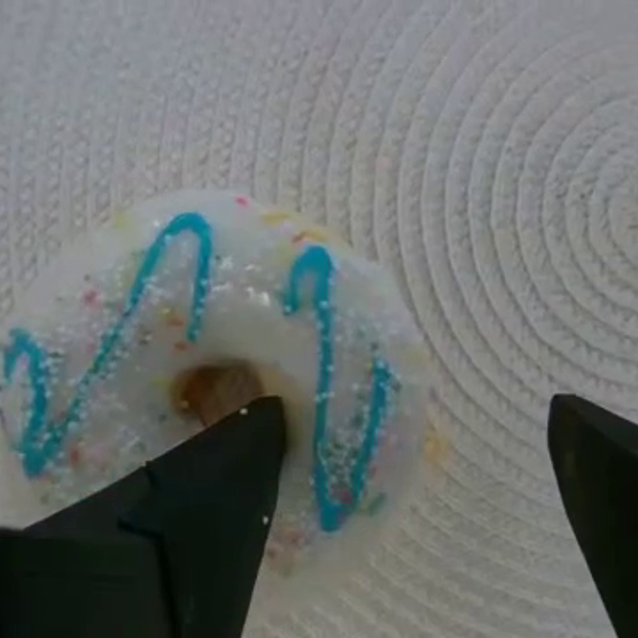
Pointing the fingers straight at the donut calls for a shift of 1.4 inches to the left and 1.1 inches up.
